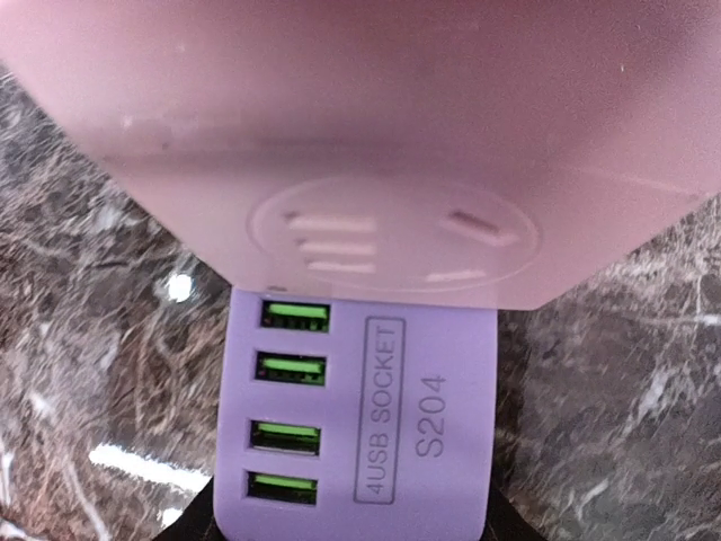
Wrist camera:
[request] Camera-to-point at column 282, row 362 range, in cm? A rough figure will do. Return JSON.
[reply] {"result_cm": 8}
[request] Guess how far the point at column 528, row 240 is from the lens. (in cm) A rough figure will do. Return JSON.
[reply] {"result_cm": 5}
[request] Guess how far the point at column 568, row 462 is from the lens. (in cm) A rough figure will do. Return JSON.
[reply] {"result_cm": 10}
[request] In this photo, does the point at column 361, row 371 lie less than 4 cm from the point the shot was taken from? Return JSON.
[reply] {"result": false}
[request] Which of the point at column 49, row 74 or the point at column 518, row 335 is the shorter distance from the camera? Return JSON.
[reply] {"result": "point at column 49, row 74"}
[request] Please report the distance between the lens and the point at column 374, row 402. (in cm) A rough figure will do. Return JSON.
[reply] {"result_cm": 7}
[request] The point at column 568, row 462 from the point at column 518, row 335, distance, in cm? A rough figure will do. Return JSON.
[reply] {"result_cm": 5}
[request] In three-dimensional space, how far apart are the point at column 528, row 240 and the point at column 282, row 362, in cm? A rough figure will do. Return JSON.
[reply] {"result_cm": 5}
